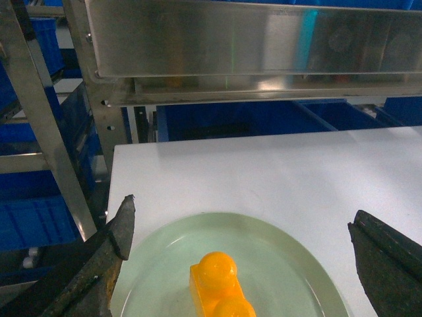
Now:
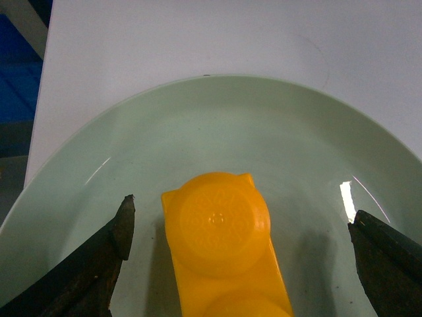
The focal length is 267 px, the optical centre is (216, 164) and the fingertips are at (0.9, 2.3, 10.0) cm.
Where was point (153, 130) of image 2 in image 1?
[175, 241]
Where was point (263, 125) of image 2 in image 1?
[233, 237]
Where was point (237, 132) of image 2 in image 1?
[219, 241]
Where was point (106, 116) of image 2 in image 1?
[155, 234]
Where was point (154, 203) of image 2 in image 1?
[178, 280]
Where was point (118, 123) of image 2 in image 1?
[159, 238]
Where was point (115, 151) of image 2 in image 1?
[155, 253]
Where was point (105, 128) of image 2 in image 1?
[153, 240]
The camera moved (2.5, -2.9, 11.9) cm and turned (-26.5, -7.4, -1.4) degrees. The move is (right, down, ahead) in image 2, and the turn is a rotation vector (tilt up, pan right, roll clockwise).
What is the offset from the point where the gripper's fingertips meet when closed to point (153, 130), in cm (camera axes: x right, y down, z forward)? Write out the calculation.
Same point in image 1: (175, 241)
Lens distortion: small
With the camera's turn undone = (175, 241) rotated by (26.5, 7.4, 1.4) degrees = (211, 114)
Disparity in x = 211 - 153 = 58 px
Pixels from centre = 211 - 216 = -5 px
Depth = (focal length * move right - pixels from centre * move ahead) / disparity = (267 * 2.5 - (-5) * 11.9) / 58 = (667.5 - (-59.5)) / 58 = 727 / 58 = 12.5 cm
Right of the camera = (x - centre x) * depth / focal length = (153 - 216) * 12.5 / 267 = -2.9 cm
Down from the camera = (y - centre y) * depth / focal length = (130 - 164) * 12.5 / 267 = -1.6 cm
From the fingertips = (right, down, depth) - fingertips = (-2.9, -1.6, 12.5) - (0.9, 2.3, 10.0) = (-3.8, -3.9, 2.5) cm
Would the fingertips close on that exact spot? no
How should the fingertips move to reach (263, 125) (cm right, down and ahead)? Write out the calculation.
Same point in image 1: (233, 237)
Lens distortion: small, but the point shifts too little to triangulate reliably
Estimated depth ≈ 13.1 cm
Right of the camera = (x - centre x) * depth / focal length = (263 - 216) * 13.1 / 267 = 2.3 cm
Down from the camera = (y - centre y) * depth / focal length = (125 - 164) * 13.1 / 267 = -1.9 cm
From the fingertips = (right, down, depth) - fingertips = (2.3, -1.9, 13.1) - (0.9, 2.3, 10.0) = (1.4, -4.2, 3.1) cm
Would the fingertips close on that exact spot? no
